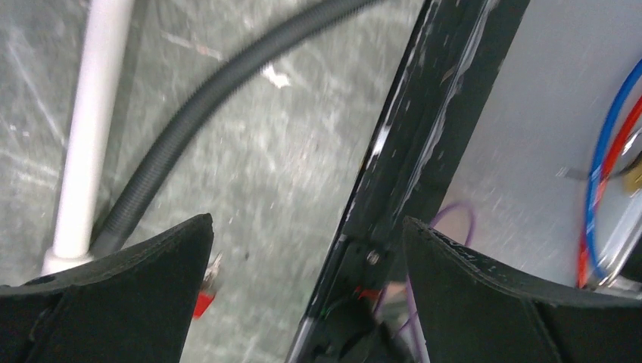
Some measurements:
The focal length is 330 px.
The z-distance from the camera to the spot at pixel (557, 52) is 15.6 inches.
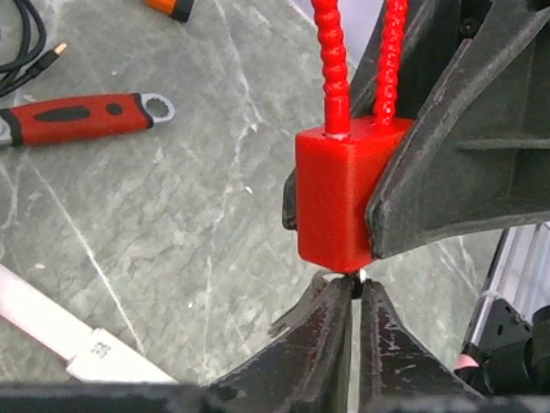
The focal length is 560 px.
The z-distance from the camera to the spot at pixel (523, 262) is 27.2 inches.
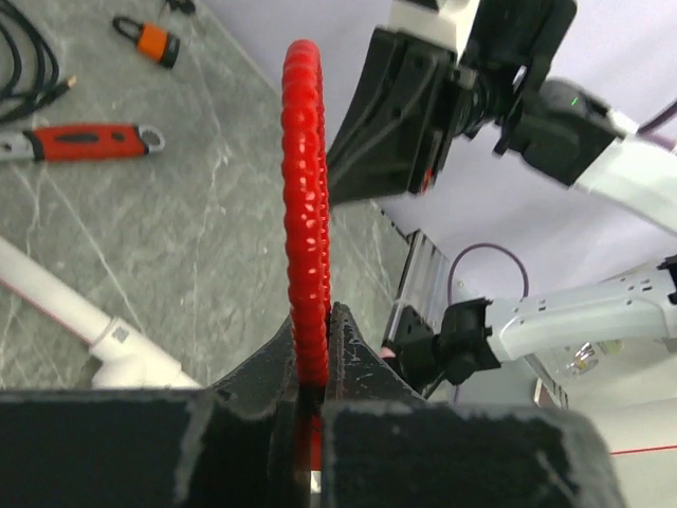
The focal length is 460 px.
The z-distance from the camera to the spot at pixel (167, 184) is 19.1 inches.
